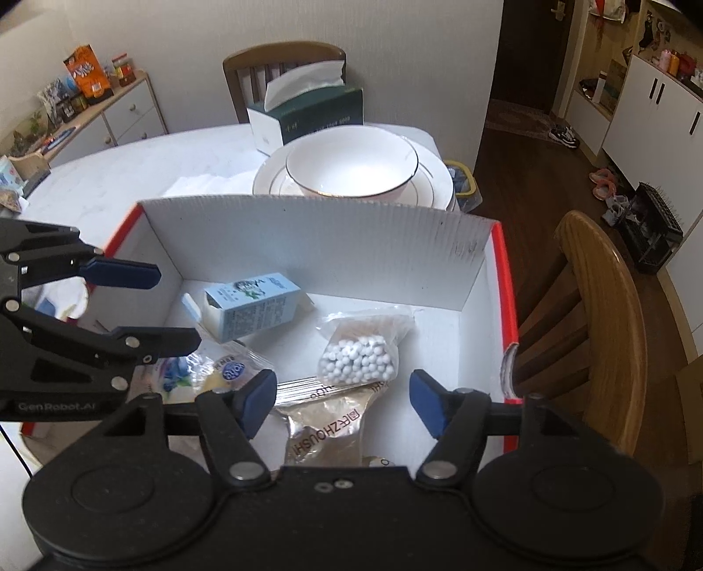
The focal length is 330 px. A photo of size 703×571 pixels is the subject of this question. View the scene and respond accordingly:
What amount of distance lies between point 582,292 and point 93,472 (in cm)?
43.9

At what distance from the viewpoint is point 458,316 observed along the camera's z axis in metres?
0.271

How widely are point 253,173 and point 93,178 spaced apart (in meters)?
0.388

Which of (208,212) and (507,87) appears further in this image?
(507,87)

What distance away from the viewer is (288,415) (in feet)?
0.613

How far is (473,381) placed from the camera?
7.71 inches

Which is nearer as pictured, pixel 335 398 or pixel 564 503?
pixel 564 503

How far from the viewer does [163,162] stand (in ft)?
1.507

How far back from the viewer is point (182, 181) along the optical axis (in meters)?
0.414

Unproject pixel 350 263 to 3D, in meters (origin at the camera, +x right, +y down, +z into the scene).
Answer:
(0.004, -0.028, 0.249)

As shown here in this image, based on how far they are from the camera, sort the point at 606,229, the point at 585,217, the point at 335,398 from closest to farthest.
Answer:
the point at 335,398
the point at 585,217
the point at 606,229

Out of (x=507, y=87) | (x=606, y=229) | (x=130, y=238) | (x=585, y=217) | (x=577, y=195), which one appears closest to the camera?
(x=130, y=238)

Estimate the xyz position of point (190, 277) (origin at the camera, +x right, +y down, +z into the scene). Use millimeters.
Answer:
(-155, -23, 304)

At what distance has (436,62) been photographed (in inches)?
33.23

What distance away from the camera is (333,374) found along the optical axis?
7.79 inches

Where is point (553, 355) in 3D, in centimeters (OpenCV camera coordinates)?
(28.0, 7.4, 37.2)

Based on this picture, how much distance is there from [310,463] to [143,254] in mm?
214

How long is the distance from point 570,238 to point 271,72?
1074mm

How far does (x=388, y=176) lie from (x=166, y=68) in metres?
1.217

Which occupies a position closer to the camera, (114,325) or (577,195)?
(114,325)

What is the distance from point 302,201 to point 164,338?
0.122 m

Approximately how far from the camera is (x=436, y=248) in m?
0.219

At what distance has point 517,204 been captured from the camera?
4.782 ft
